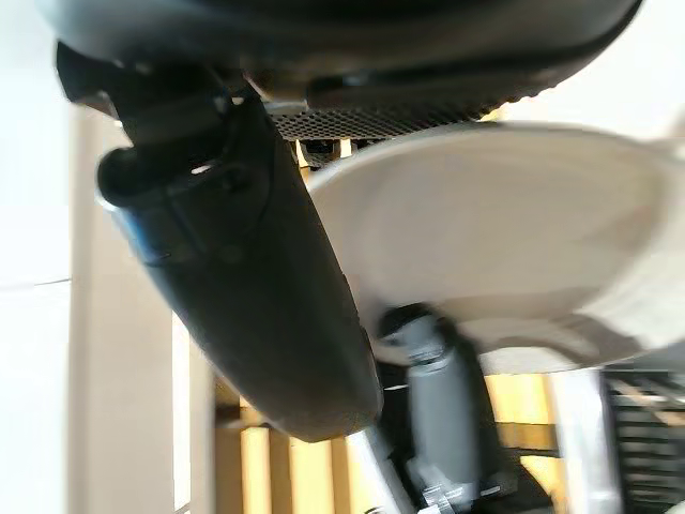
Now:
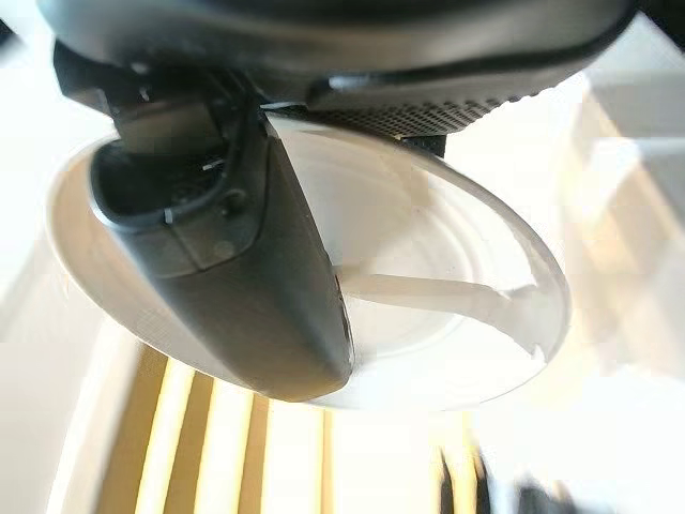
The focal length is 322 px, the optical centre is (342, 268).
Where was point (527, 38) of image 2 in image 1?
on the gripper
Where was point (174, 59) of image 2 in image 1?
on the gripper
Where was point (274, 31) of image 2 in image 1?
on the gripper
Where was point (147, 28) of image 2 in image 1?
on the gripper
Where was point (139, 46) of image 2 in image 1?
on the gripper
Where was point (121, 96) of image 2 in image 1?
on the gripper
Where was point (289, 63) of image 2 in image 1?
on the gripper
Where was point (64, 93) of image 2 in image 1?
on the gripper
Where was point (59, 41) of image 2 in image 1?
on the gripper
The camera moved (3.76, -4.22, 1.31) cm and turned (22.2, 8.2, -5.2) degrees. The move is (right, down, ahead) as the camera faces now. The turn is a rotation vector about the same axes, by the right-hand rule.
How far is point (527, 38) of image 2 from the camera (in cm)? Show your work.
Match in image 1: it moves with the camera, so can't triangulate
Depth ≈ 4.8 cm
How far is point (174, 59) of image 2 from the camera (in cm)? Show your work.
Match in image 1: it moves with the camera, so can't triangulate
Depth ≈ 4.9 cm
